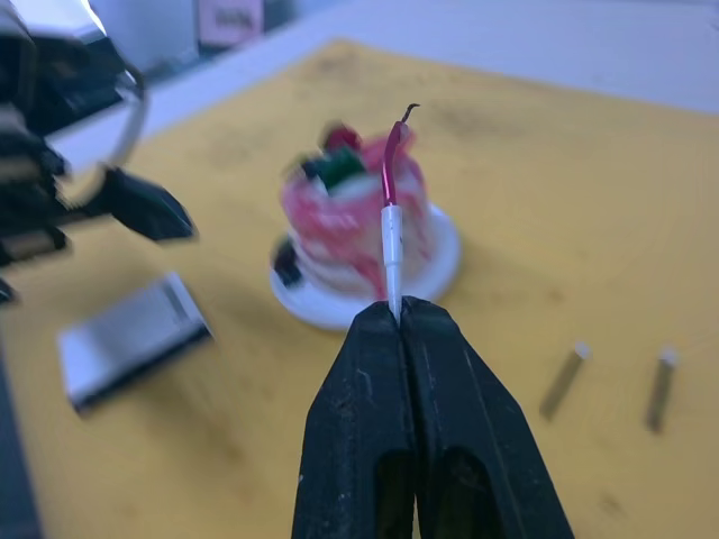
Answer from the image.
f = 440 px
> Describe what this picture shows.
A black gripper holds up a thin stick with a bent, dark end over a yellow table where a cake-like item sits on a plate, blurred in the background.
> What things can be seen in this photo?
There is a pink and white cake on a white plate, a small pale box, two short sticks with pale tips, a thin white and dark pink stick, a yellow tabletop, and black gripper parts.
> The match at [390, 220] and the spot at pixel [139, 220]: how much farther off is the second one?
4.0 inches farther.
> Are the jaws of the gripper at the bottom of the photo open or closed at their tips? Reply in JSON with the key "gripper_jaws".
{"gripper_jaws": "closed"}
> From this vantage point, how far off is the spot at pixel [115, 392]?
It's roughly 9.8 inches from the lens.
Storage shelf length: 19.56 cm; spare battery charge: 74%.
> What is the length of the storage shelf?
The storage shelf is 19.56 cm long.
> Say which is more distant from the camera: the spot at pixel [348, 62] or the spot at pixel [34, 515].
The more distant is the spot at pixel [348, 62].
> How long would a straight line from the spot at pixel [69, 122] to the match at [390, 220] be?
Close to 8.2 inches.
